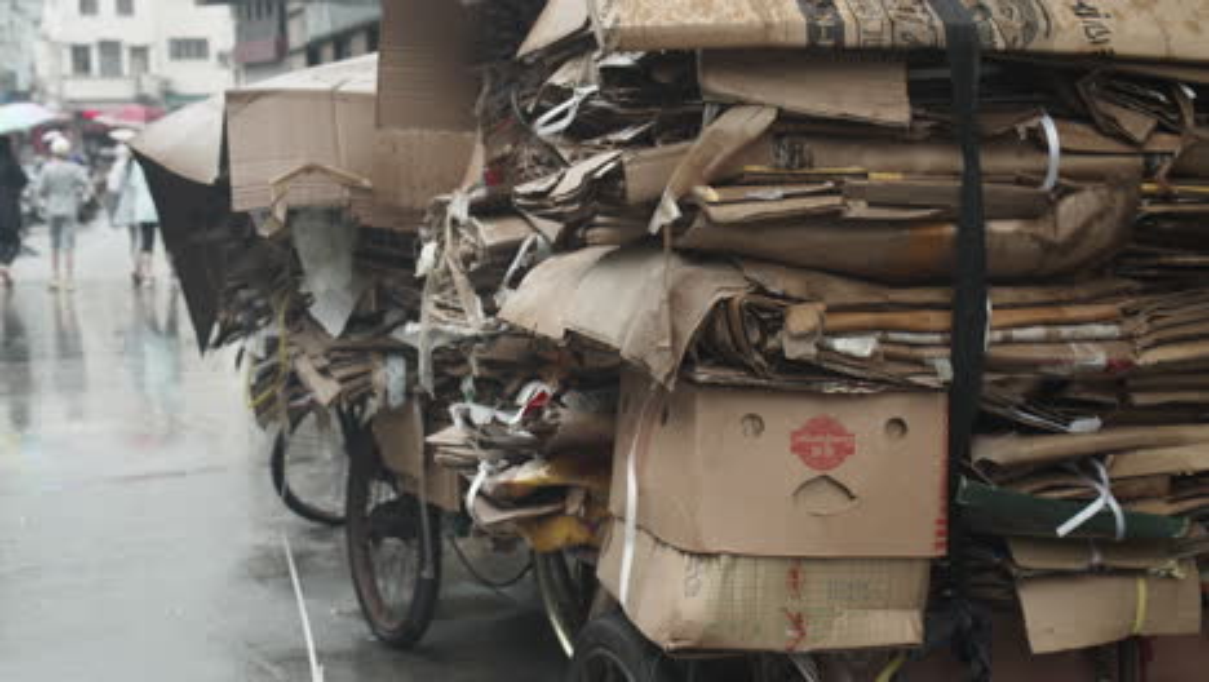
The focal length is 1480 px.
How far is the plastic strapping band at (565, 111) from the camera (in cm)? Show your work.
Edge pixels: (536, 135), (598, 86)
True size ≈ 18.8 cm
Size in pixels = √((598 − 536)² + (135 − 86)²) = 79 px
Distance = focal length × true size / size in pixels = 1480 × 18.8 / 79 = 352.2 cm
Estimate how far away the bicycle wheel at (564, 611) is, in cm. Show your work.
Edge pixels: (552, 551), (570, 658)
True size ≈ 36.3 cm
Size in pixels = √((570 − 552)² + (658 − 551)²) = 109 px
Distance = focal length × true size / size in pixels = 1480 × 36.3 / 109 = 492.9 cm
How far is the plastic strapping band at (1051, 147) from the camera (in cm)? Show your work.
Edge pixels: (1048, 114), (1049, 191)
True size ≈ 14.6 cm
Size in pixels = √((1049 − 1048)² + (191 − 114)²) = 77 px
Distance = focal length × true size / size in pixels = 1480 × 14.6 / 77 = 280.6 cm
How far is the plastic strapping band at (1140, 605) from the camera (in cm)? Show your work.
Edge pixels: (1143, 576), (1138, 634)
True size ≈ 11.3 cm
Size in pixels = √((1143 − 1138)² + (634 − 576)²) = 58 px
Distance = focal length × true size / size in pixels = 1480 × 11.3 / 58 = 288.3 cm
